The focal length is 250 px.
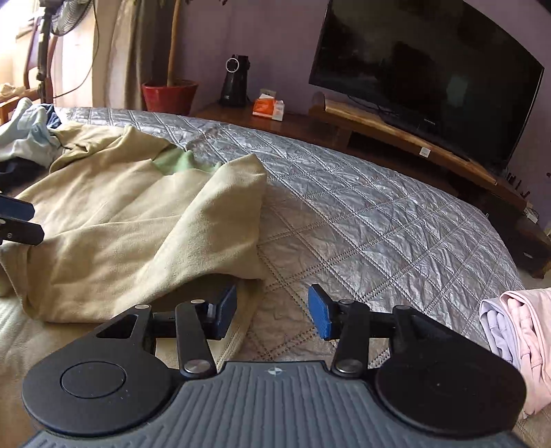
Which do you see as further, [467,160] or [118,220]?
[467,160]

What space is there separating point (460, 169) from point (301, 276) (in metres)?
0.985

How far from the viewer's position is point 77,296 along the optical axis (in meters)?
0.150

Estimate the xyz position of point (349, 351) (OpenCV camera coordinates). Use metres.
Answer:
(0.020, 0.033, 0.062)

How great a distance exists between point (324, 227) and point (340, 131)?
695mm

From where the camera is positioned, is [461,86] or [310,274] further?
[461,86]

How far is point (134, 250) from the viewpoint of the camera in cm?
18.7

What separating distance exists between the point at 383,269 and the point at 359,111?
0.838 metres

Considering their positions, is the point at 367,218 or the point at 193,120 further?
the point at 193,120

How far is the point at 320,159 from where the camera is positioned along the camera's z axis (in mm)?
427

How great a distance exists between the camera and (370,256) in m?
0.261

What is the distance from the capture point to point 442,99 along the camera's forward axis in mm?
806

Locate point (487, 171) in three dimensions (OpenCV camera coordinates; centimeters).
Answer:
(100.3, -27.1, 87.6)

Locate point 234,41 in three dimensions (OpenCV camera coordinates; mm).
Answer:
(-212, -981, 1067)

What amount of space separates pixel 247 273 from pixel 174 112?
3.327ft

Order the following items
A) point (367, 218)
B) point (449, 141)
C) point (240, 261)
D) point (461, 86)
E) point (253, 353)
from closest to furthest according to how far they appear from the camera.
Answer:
point (253, 353)
point (240, 261)
point (367, 218)
point (461, 86)
point (449, 141)

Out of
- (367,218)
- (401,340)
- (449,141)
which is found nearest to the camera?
(401,340)

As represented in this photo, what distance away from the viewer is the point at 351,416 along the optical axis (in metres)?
0.039

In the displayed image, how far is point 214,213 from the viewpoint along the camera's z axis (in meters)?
0.206

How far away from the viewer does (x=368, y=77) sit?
84.1 centimetres

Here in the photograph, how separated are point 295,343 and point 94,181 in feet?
0.983

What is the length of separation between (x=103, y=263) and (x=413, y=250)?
33.0 centimetres

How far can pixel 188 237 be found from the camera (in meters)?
0.185
